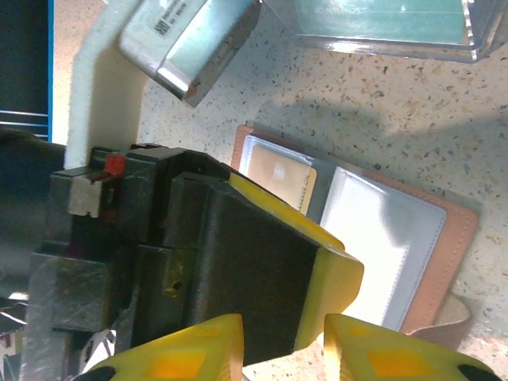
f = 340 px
(1) How far ahead of the fingertips is the tan credit card at pixel (x=281, y=178), measured along the gripper's pointing direction? A rough figure will do.
Solution: 12 cm ahead.
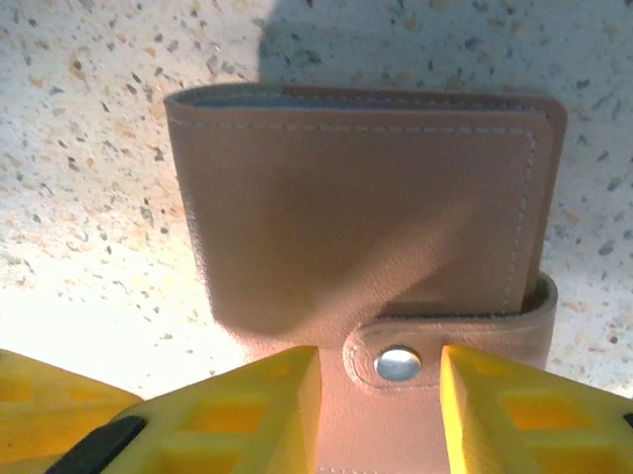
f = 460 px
(2) How far ahead of the fingertips is the holder at pixel (x=360, y=207), measured along the gripper's pointing direction? A rough figure will do.
Solution: 1 cm ahead.
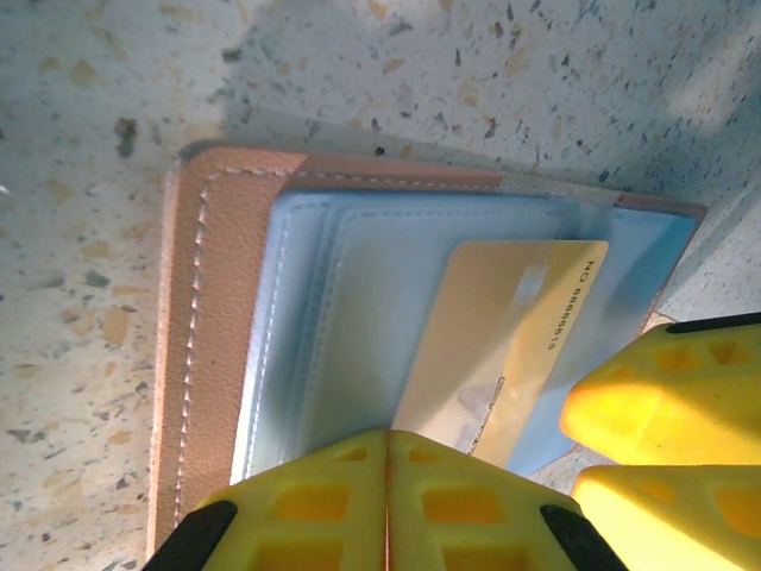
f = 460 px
(3) How far ahead of the fingertips is the tan card at pixel (x=513, y=338), measured along the gripper's pointing direction? A rough figure will do.
Solution: 3 cm ahead.
